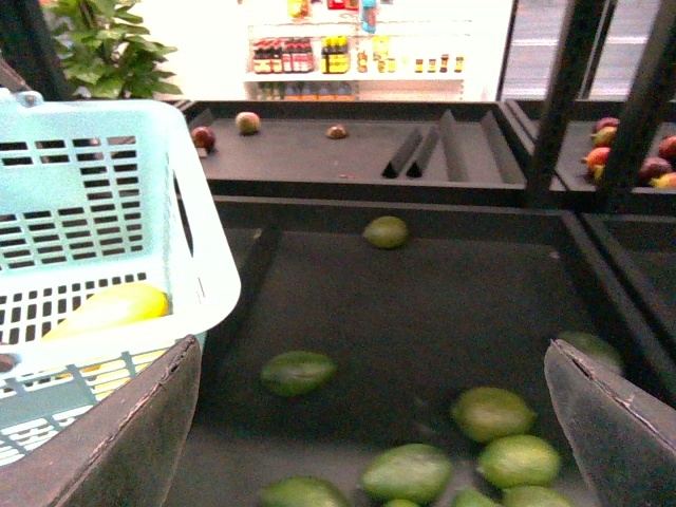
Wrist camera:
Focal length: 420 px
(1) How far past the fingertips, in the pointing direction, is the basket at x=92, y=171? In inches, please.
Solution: 12.6 inches.
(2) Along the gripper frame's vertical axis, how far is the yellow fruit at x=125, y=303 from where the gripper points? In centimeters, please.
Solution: Down 14.6 centimeters.
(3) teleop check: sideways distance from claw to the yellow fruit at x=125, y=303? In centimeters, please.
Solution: Left 19.4 centimeters.
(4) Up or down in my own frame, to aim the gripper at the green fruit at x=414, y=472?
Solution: Down.
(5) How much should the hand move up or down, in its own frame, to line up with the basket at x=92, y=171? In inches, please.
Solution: Down 2.4 inches.
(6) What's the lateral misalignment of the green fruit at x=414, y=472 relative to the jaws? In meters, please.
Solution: Right 0.070 meters.
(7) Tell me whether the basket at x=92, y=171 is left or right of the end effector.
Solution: Left.
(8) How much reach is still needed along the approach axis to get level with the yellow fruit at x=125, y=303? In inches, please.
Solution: 8.6 inches.
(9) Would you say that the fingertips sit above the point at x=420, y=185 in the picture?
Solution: No.
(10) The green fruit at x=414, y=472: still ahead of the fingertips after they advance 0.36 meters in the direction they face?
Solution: No.
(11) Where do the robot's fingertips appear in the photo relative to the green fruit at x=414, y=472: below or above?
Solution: Above.
